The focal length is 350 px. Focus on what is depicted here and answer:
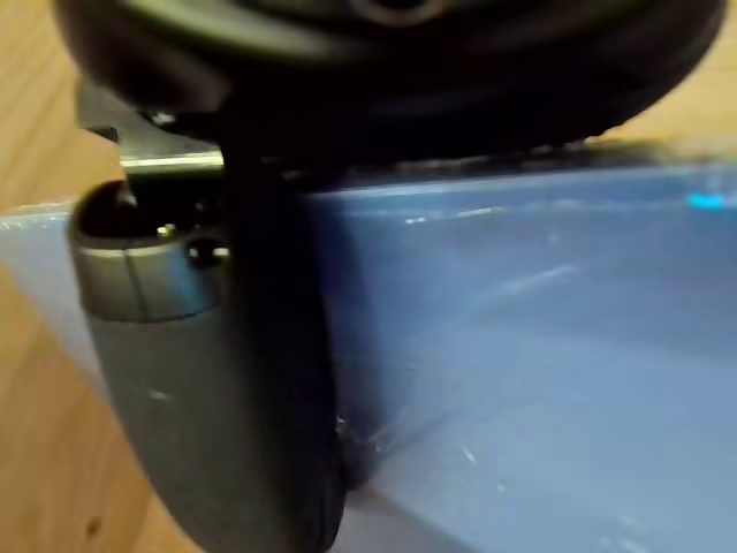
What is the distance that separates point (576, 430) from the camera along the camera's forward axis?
0.292ft

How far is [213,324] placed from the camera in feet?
0.188

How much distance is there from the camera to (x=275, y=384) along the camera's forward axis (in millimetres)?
76

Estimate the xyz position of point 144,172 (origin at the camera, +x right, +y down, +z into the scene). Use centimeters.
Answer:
(-3.5, -1.6, 5.2)

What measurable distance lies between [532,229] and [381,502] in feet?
0.346

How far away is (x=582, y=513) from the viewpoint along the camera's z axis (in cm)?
10.2

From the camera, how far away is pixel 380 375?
99mm

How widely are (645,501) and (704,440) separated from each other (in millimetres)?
23

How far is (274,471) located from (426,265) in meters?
0.055

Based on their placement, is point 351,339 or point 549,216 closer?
point 549,216

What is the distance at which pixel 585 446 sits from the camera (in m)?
0.090

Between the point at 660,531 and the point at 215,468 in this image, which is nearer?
the point at 215,468

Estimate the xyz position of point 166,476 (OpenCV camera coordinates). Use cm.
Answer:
(-4.0, 3.7, 6.6)

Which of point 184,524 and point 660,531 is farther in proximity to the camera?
point 660,531

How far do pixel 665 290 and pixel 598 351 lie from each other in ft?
0.067

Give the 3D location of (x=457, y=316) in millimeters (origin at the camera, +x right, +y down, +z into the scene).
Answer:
(20, 9, 86)

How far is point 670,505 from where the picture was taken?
9.2cm

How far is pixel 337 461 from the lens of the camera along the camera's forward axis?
0.090m

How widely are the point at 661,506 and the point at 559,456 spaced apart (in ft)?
0.102

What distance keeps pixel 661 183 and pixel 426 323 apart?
2.31 inches

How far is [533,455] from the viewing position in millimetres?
98
